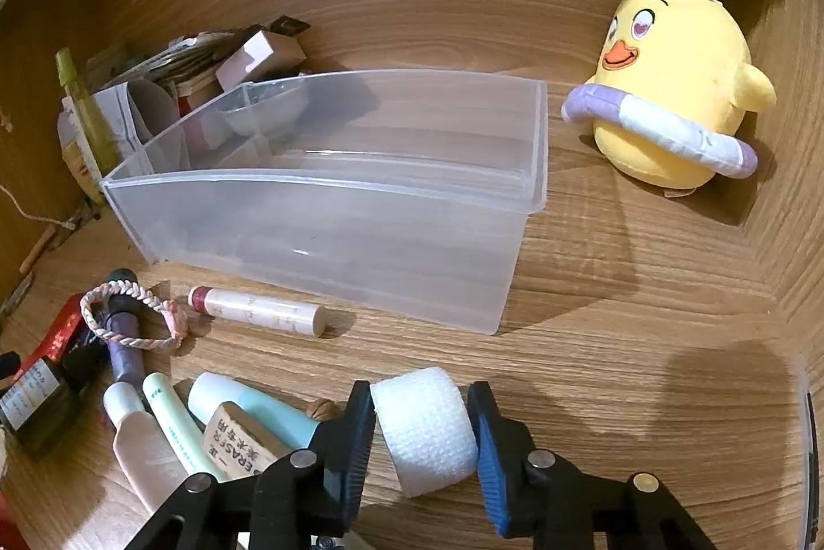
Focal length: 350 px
[request] After the yellow chick plush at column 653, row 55 and the white tape roll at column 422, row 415 trade places, the white tape roll ends up on which side of where it started in the image, left or right?
[reply] Right
[request] If the photo were rotated 90 degrees clockwise, would the yellow chick plush appear below or above the white tape roll?
[reply] Below
[request] After a quarter turn clockwise of the image, which of the yellow chick plush or the white tape roll lies closer to the right edge?
[reply] The yellow chick plush
[request] If the white tape roll and the yellow chick plush were towed in a line straight toward the camera, would the white tape roll be in front?
[reply] Yes
[request] With y measured upward from the image's bottom edge, which of the yellow chick plush or the white tape roll comes first when sorting by y ascending?
[reply] The white tape roll
